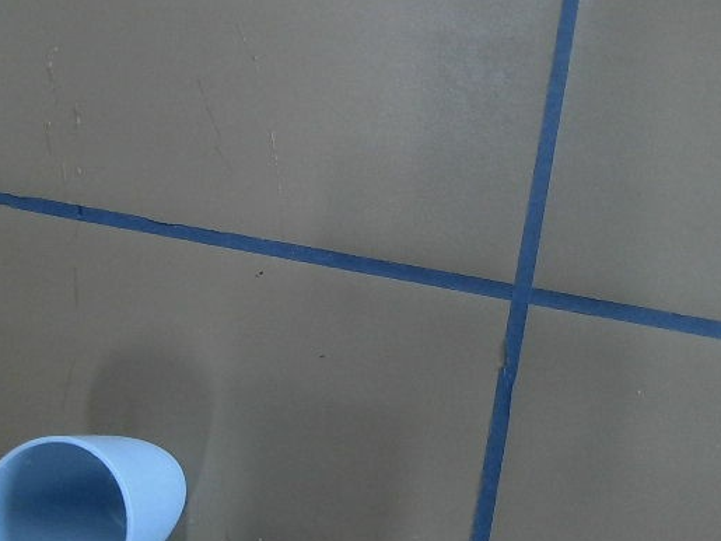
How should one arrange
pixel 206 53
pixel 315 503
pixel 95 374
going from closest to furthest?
pixel 315 503
pixel 95 374
pixel 206 53

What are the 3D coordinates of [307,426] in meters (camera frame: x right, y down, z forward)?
(-0.032, 0.092, 0.382)

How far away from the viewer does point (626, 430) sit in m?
0.37

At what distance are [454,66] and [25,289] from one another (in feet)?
1.02

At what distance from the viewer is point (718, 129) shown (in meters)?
0.39

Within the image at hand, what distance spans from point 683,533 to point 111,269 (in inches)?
14.43

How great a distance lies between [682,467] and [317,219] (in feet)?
0.82

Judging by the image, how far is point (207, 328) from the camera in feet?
1.30

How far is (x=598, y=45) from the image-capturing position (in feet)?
1.33

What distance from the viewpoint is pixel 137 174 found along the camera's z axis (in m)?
0.42

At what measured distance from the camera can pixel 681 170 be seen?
389mm

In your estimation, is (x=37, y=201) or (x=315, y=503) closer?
(x=315, y=503)

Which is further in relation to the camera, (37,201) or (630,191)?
(37,201)

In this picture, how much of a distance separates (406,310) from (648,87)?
0.656ft

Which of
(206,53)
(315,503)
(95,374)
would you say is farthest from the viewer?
(206,53)

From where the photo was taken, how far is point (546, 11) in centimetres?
41.3

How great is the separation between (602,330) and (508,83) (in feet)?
0.53

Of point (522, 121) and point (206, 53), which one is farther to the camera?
point (206, 53)

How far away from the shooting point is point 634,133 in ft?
1.29

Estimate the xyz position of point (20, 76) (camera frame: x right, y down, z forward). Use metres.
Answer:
(-0.236, -0.135, 0.439)

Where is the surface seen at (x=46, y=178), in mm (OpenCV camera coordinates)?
(-209, -61, 424)

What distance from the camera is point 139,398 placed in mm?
394

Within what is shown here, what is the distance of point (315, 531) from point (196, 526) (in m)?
0.07
